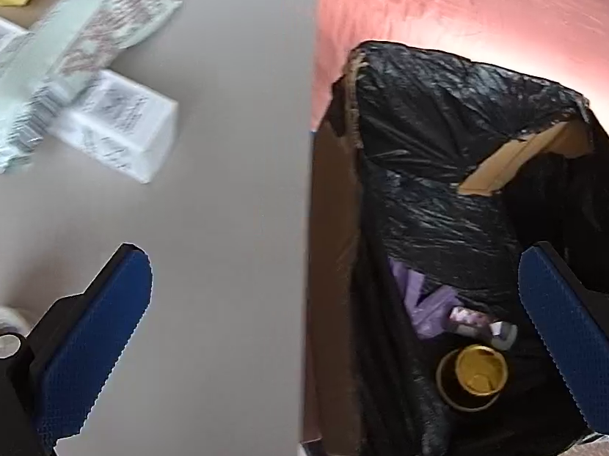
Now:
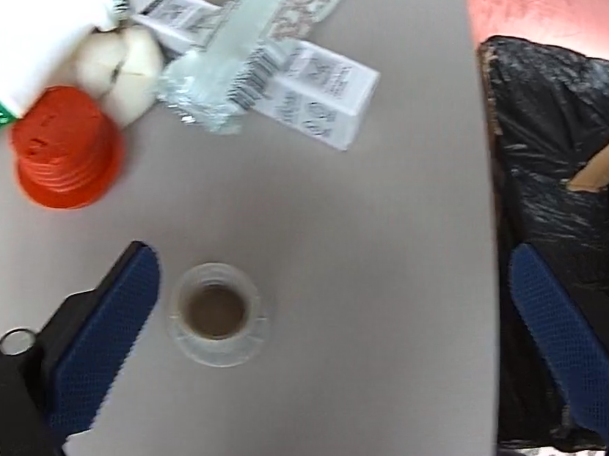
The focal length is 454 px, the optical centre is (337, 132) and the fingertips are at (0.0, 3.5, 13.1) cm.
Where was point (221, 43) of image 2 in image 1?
[7, 83]
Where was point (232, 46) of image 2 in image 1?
[17, 85]
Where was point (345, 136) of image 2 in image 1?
[144, 169]
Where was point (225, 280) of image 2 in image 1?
[7, 322]
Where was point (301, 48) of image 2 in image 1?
[100, 79]
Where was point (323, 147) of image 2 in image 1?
[125, 180]
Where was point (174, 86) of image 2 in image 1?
out of view
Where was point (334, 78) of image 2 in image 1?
[128, 111]
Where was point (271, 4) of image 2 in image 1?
[66, 36]
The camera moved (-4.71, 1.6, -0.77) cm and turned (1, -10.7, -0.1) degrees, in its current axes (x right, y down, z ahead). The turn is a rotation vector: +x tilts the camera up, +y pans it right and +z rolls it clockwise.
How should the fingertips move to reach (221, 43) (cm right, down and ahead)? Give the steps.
Same point in image 1: (7, 83)
Lens distortion: too large to triangulate
Depth by eye ≈ 14.6 cm
Right of the camera ≈ -3.9 cm
Down from the camera ≈ -3.0 cm
Offset = (right, down, depth) - fingertips = (-3.9, -3.0, 14.6) - (0.0, 3.5, 13.1) = (-3.9, -6.5, 1.5) cm
Would closing now pinch that exact spot? no
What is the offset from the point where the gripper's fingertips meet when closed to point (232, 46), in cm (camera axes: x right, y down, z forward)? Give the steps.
Same point in image 1: (17, 85)
Lens distortion: too large to triangulate
Depth by eye ≈ 14.8 cm
Right of the camera ≈ -3.6 cm
Down from the camera ≈ -2.9 cm
Offset = (right, down, depth) - fingertips = (-3.6, -2.9, 14.8) - (0.0, 3.5, 13.1) = (-3.6, -6.4, 1.7) cm
Would closing now pinch that exact spot? no
